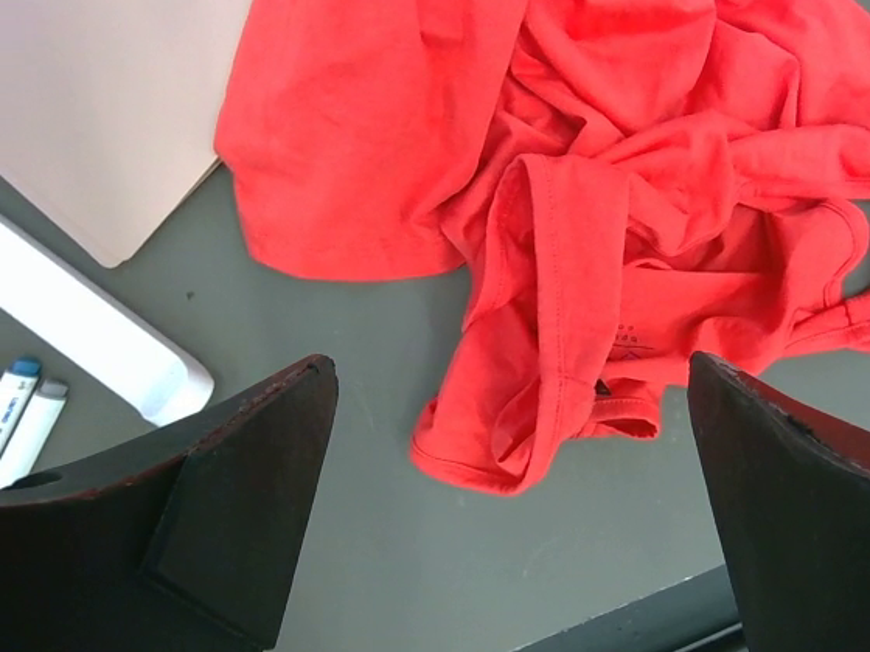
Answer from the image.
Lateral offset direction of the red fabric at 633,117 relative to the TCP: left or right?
In this image, the red fabric at 633,117 sits on the gripper's right.

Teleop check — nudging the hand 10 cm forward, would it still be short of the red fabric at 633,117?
yes

